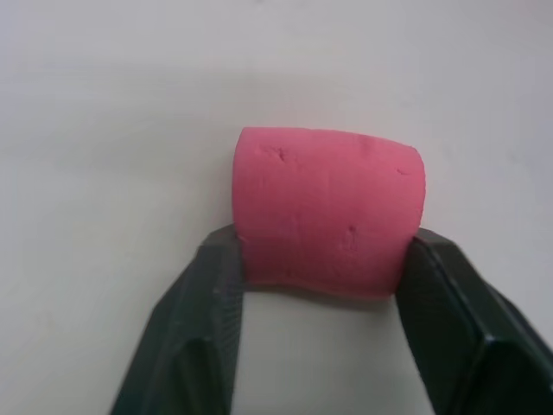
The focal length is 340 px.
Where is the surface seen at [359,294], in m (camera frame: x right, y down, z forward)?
(0.022, 0.023, 0.088)

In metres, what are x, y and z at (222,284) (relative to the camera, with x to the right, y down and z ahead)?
(-0.010, 0.015, 0.068)

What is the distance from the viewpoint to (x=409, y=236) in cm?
8.2

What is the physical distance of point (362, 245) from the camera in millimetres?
82

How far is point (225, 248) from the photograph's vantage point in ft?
0.253

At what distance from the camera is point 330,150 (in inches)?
3.40

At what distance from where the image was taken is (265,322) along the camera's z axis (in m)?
0.091

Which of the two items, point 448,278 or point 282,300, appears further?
point 282,300

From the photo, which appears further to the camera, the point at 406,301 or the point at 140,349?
the point at 406,301

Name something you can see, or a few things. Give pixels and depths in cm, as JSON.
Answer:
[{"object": "small pink cylinder", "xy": [328, 208], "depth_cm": 8.1}]

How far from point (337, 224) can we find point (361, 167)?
1.5 cm

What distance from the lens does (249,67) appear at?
0.129m

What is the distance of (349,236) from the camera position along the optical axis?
0.081 meters

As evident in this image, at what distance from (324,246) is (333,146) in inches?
1.01

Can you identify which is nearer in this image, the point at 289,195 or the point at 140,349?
the point at 140,349

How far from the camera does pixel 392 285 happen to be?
8.6 centimetres

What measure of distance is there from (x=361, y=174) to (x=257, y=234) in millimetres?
29

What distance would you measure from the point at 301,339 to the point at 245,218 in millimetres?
35
